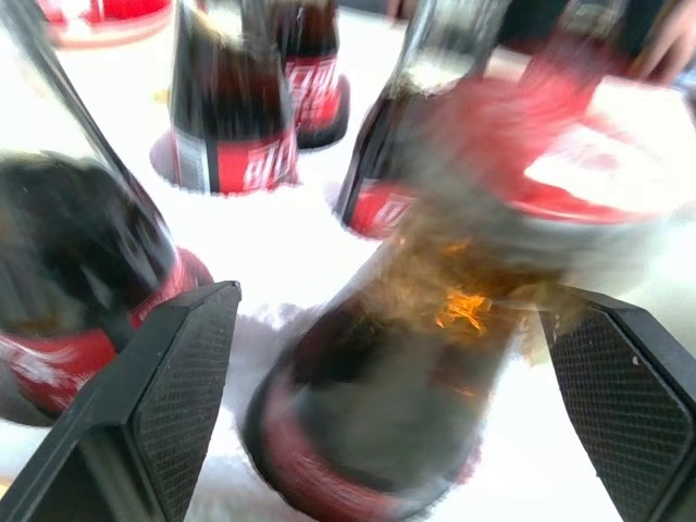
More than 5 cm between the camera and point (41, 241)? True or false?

true

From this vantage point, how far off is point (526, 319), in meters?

Estimated at 0.091 m.

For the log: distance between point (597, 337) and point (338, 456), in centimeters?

The distance is about 6.3 cm.

